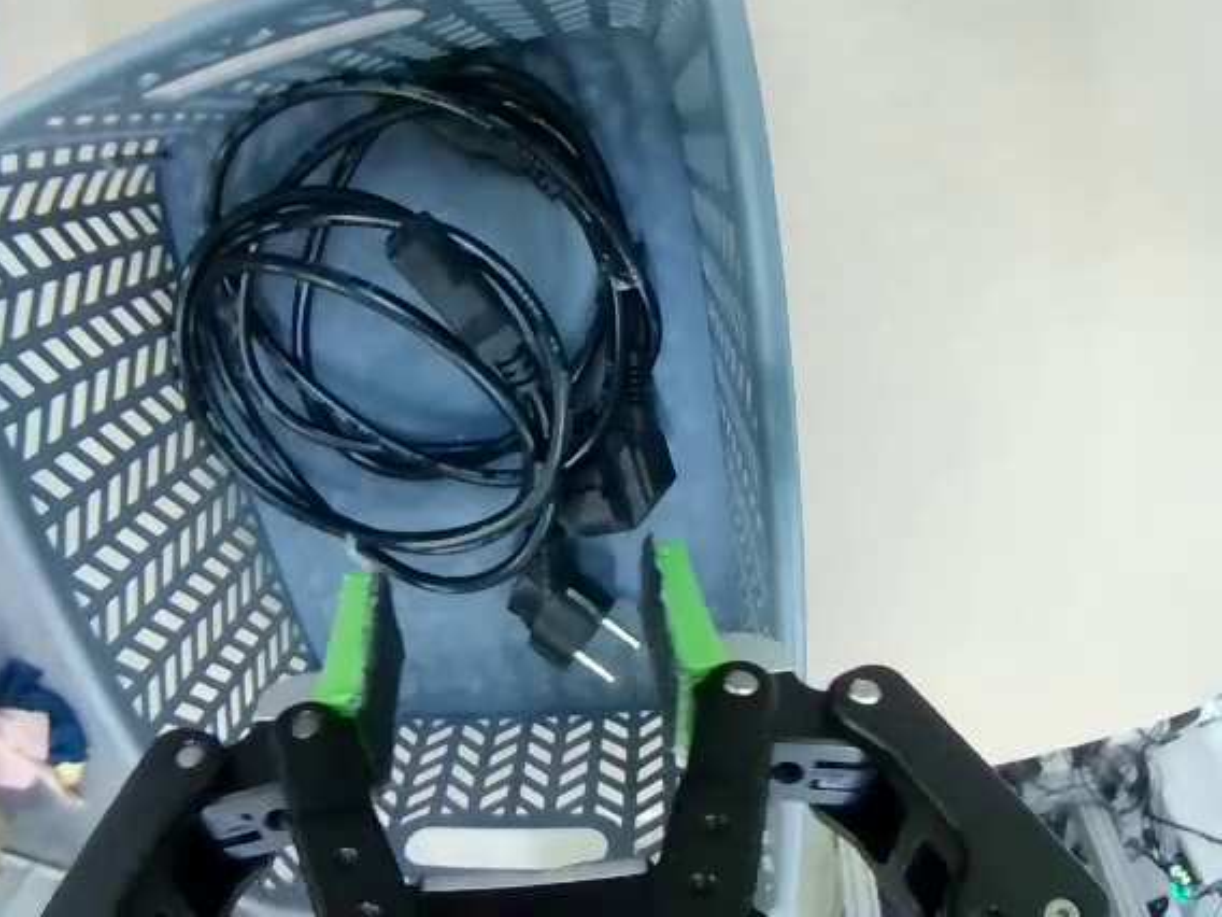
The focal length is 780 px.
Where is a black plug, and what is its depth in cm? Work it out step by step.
Position in the image: (560, 603)
Edges: (530, 645), (605, 590)
Apparent span = sqrt((605 - 530)^2 + (645 - 590)^2) = 93 px
Physical span: about 4.0 cm
Distance from the camera = focal length * physical span / apparent span = 780 * 4.0 / 93 = 33.5 cm
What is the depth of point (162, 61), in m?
0.154
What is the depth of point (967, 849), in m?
0.070
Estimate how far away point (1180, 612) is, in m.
0.291
